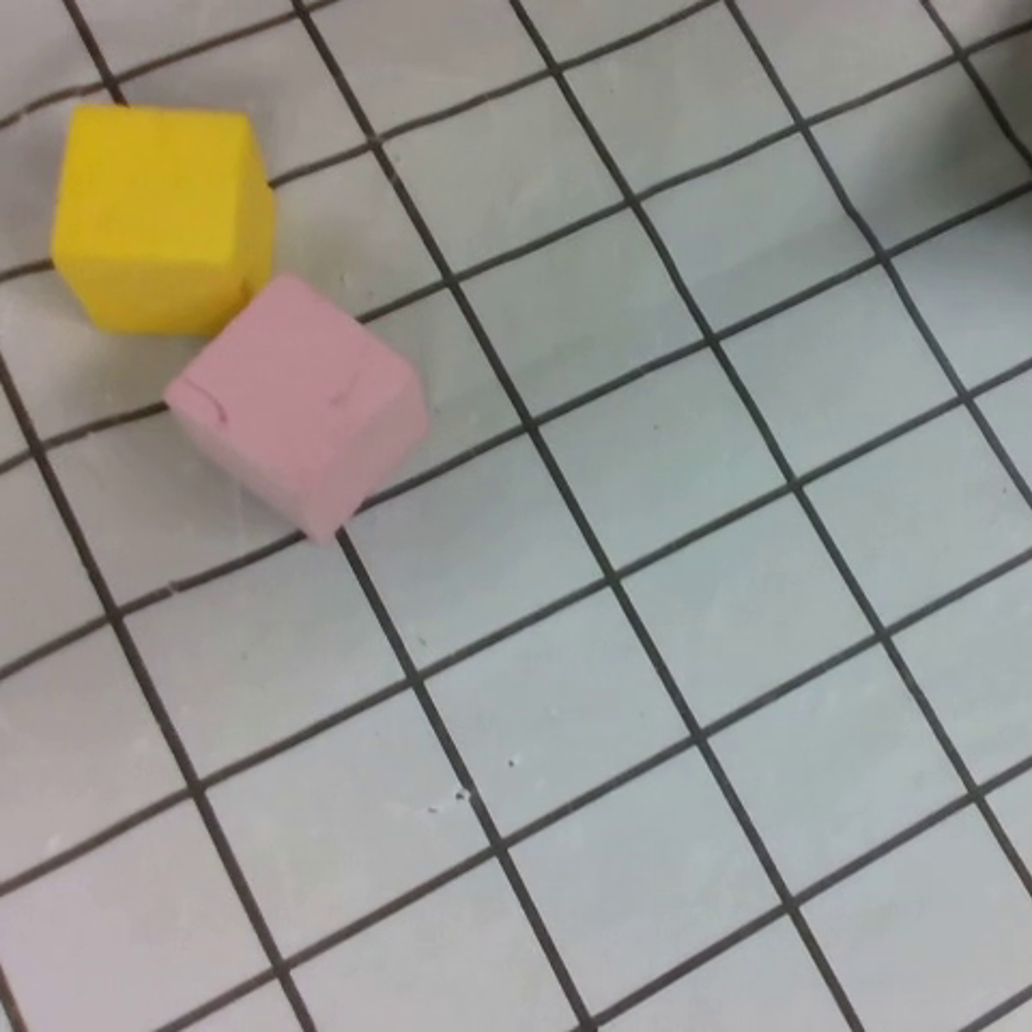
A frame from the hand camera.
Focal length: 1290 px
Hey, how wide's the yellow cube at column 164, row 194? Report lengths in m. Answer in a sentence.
I'd estimate 0.046 m.
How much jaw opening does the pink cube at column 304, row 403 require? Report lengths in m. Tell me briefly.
Around 0.045 m across.
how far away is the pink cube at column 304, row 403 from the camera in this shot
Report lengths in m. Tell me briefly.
Roughly 0.256 m from the viewpoint.
